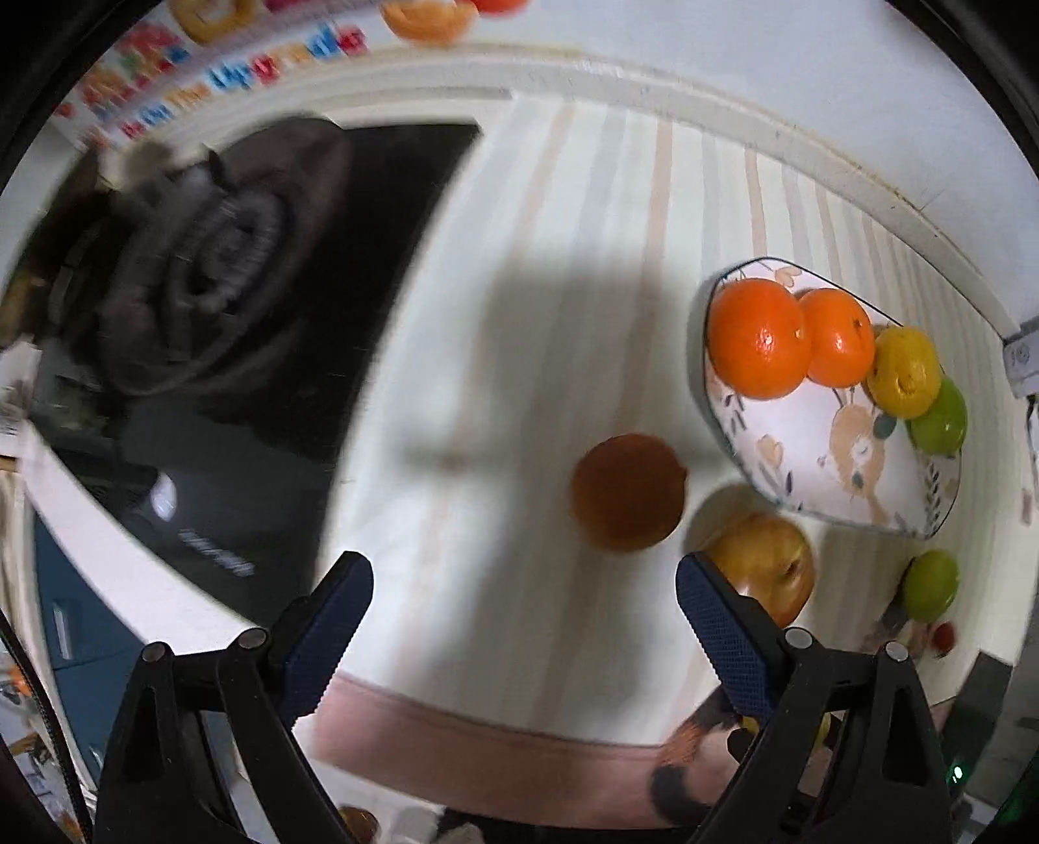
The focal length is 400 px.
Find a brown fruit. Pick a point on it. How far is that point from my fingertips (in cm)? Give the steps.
Where the fingertips would meet: pixel (521, 544), depth ~ 13.1 cm
Brown fruit: pixel (629, 485), depth ~ 16.1 cm
Ahead = object depth - fingertip depth = 16.1 - 13.1 = 3.0 cm
Right of the fingertips ~ 4.5 cm
Down from the fingertips ~ -1.6 cm
Distance = sqrt(ahead**2 + right**2 + down**2) = sqrt(3.0**2 + 4.5**2 + (-1.6)**2) = 5.6 cm
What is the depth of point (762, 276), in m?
0.202
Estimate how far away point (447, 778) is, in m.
0.181
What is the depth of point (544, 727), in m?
0.187
